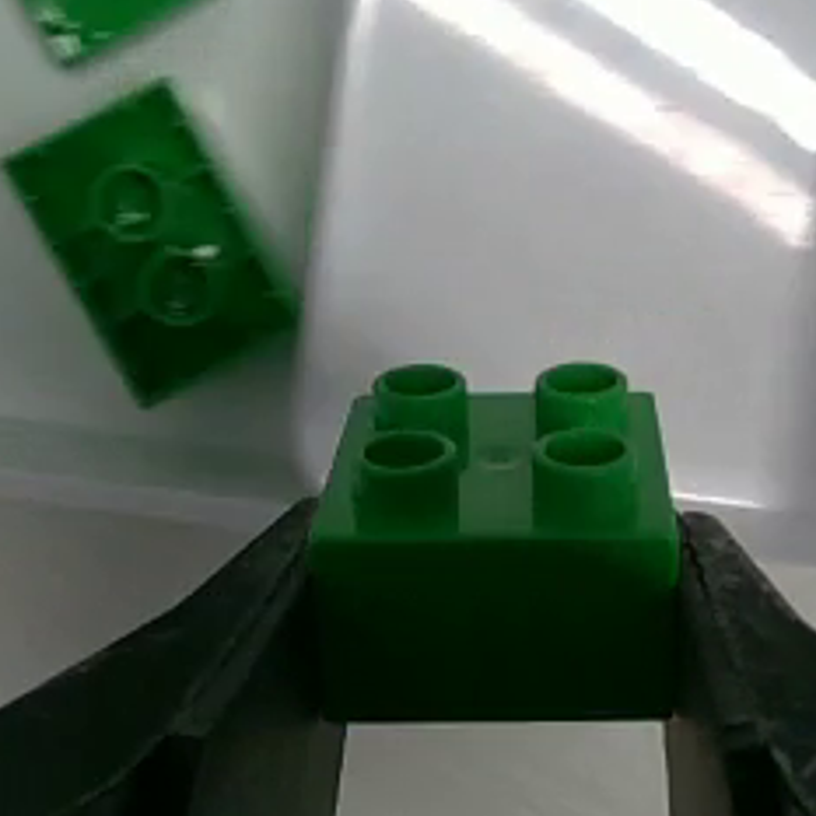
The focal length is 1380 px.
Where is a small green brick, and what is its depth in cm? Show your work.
Location: (145, 229)
Endpoints: (84, 119), (222, 363)
Apparent size = sqrt((222 - 84)^2 + (363 - 119)^2) = 280 px
True size ≈ 4.9 cm
Distance from the camera = focal length * true size / apparent size = 1380 * 4.9 / 280 = 24.2 cm
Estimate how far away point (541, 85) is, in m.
0.263
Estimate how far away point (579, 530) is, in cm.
11.8
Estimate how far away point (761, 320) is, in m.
0.277
